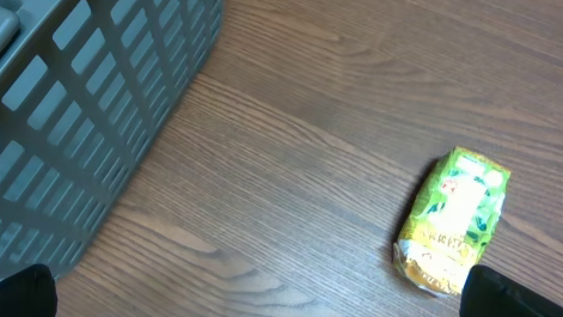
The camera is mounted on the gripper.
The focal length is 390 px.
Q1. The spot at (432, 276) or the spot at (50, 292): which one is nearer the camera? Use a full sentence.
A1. The spot at (432, 276) and the spot at (50, 292) differ in depth, and the closer of them is the spot at (50, 292).

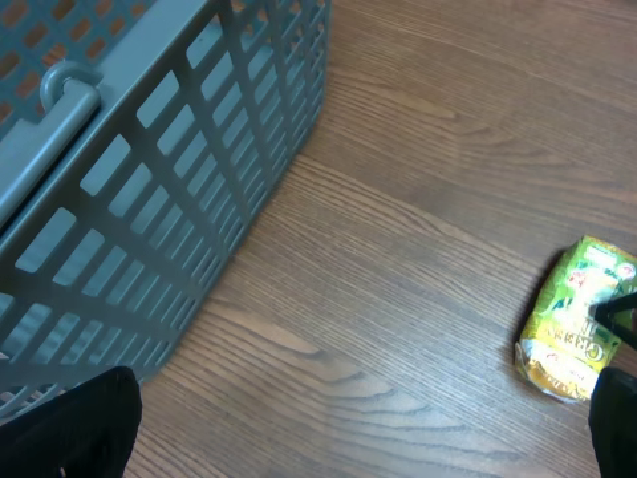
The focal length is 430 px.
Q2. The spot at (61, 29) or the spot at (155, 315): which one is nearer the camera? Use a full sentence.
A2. The spot at (61, 29) and the spot at (155, 315) differ in depth, and the closer of them is the spot at (155, 315).

